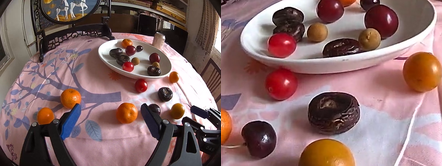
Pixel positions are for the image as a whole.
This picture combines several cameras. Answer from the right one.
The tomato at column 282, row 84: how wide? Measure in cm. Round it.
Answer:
3 cm
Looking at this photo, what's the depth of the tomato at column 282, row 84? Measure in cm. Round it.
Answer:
21 cm
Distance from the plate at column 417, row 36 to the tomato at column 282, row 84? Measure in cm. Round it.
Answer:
14 cm
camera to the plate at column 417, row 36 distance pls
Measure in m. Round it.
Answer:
0.20 m
